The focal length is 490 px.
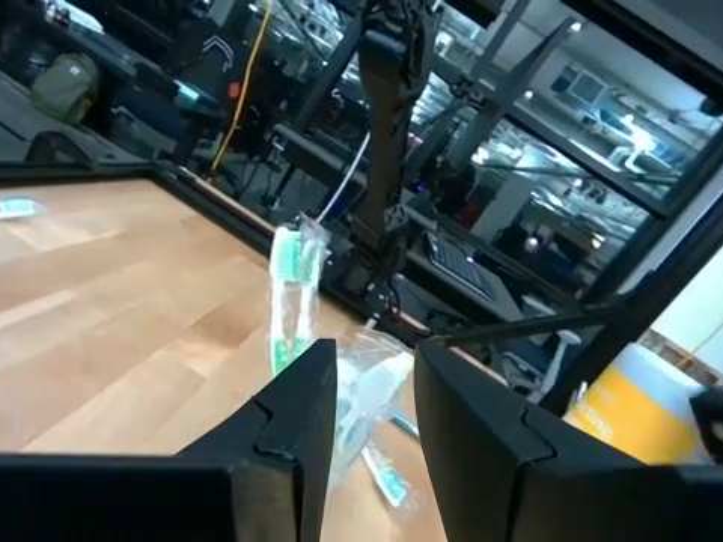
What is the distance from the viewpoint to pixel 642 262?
3.457 metres

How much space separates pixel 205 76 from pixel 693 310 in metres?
3.263

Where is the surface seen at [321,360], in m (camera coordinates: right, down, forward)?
(-0.008, 0.017, 0.092)

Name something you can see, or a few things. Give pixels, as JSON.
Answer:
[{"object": "holder", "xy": [372, 395]}]

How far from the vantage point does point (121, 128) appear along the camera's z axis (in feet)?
10.911

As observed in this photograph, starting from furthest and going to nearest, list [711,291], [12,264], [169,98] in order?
[711,291], [169,98], [12,264]

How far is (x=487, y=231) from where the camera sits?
3.623m

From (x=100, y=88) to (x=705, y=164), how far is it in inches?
160.79

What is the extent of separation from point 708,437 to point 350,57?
1048 millimetres

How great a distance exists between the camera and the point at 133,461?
0.034 metres

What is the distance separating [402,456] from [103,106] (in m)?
3.620

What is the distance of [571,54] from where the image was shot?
3.346 m

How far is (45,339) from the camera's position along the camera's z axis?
1.079 ft

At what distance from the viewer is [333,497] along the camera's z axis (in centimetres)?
36.9

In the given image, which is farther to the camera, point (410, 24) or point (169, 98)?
point (169, 98)

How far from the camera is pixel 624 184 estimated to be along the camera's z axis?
3.445 metres

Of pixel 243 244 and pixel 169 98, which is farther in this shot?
pixel 169 98

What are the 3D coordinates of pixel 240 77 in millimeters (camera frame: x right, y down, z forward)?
(-732, -1160, 2883)
